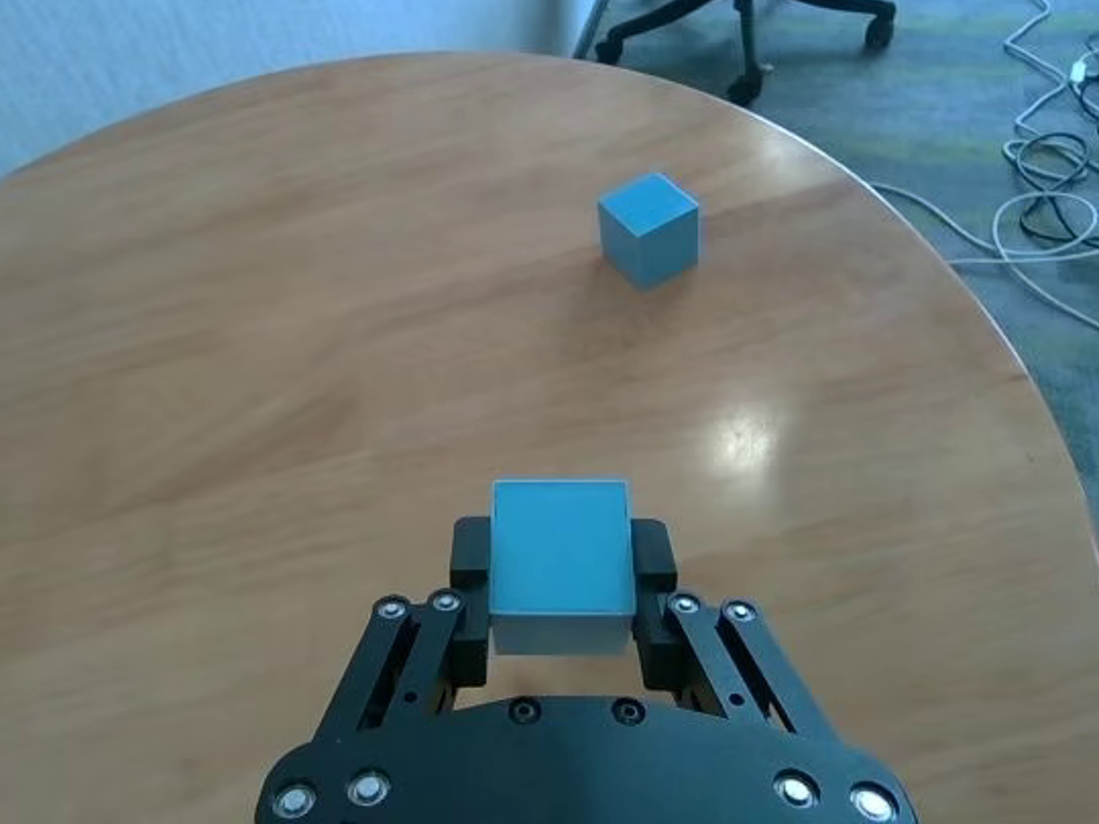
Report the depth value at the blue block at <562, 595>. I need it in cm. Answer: The camera is 16.0cm from the blue block at <562, 595>.
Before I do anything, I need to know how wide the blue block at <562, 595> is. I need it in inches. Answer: 1.1in or so.
